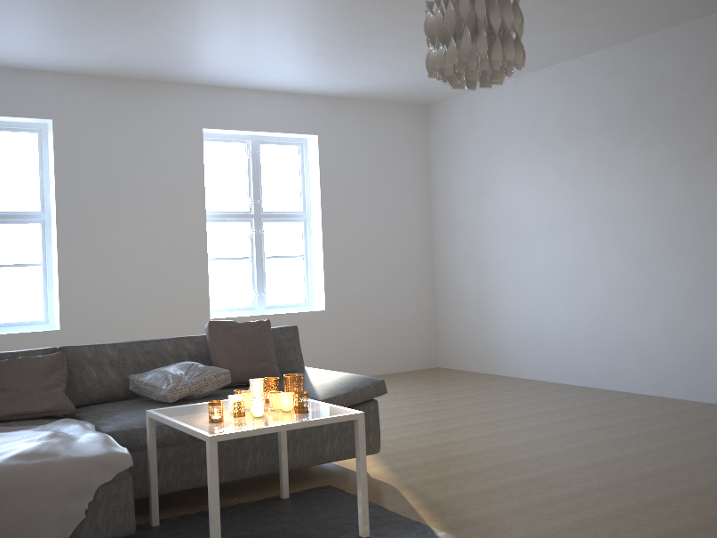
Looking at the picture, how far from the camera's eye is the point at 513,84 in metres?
7.36

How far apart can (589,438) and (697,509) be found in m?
1.39

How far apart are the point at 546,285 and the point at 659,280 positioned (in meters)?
1.15

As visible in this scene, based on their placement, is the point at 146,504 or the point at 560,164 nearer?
the point at 146,504

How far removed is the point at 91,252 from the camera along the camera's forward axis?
6.44 m

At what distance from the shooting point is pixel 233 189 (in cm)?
744

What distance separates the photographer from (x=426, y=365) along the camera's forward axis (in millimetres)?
8347

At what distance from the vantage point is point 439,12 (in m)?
2.75

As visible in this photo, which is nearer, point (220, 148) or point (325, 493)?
point (325, 493)

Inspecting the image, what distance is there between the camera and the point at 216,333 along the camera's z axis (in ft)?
14.8

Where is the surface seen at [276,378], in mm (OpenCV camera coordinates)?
(-371, 495, 3566)

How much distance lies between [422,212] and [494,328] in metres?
1.49

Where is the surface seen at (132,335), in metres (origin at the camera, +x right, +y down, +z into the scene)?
(-1.92, 0.57, 6.62)

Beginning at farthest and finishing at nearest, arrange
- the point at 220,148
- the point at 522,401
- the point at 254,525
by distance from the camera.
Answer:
the point at 220,148 → the point at 522,401 → the point at 254,525

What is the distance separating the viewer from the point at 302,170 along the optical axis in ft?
25.7

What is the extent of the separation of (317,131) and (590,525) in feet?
17.0

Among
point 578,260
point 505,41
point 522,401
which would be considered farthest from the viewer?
point 578,260

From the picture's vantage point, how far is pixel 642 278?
6286mm

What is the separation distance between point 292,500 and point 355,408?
2.07 feet

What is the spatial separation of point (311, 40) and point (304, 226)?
240 centimetres

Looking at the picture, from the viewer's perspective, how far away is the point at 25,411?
3717 millimetres

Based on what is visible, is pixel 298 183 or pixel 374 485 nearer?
pixel 374 485

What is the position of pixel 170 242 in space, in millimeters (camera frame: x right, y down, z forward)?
(-1648, -233, 6820)
